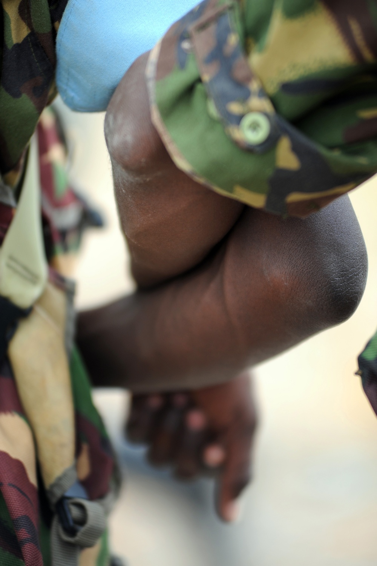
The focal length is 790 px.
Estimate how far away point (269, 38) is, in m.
0.485
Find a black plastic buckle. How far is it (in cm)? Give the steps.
Location: (66, 510)
Endpoints: (66, 533), (76, 481)
Apparent size = √((76 - 66)² + (533 - 481)²) = 53 px
Physical size ≈ 4.2 cm
Depth = focal length × physical size / apparent size = 790 × 4.2 / 53 = 62.6 cm
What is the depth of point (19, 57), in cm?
57.6
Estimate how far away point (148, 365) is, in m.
0.762
